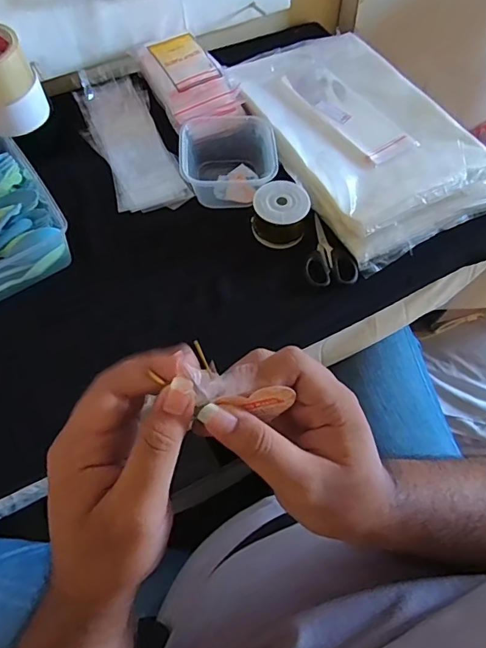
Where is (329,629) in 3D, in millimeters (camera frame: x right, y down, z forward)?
(51, 180, 281)

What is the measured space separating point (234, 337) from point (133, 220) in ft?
0.69

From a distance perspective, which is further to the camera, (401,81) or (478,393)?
(478,393)

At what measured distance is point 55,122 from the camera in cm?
63.1

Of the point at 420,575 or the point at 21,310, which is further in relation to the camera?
the point at 21,310

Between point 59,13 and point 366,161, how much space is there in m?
0.45

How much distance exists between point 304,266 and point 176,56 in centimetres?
36.1

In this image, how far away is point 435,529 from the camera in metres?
0.27

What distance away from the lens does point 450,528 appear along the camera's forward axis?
0.28m

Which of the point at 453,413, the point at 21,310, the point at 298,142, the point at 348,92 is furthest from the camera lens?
the point at 453,413

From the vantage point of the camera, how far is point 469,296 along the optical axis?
72.6cm

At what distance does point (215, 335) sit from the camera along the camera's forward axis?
0.52 metres

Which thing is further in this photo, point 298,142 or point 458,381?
point 458,381

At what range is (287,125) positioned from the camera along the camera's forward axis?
24.43 inches

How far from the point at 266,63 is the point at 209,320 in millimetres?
420

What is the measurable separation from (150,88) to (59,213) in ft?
0.93

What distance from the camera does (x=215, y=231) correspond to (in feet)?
1.91

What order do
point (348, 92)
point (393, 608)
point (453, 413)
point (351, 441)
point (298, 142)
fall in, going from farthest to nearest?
point (453, 413), point (348, 92), point (298, 142), point (393, 608), point (351, 441)

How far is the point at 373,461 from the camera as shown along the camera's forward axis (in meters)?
0.26

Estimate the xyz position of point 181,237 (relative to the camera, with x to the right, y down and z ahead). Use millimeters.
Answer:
(-76, -108, 577)

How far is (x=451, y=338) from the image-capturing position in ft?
3.34

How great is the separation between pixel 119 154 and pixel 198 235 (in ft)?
0.59

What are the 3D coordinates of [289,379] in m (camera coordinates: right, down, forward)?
(0.023, 0.027, 0.233)
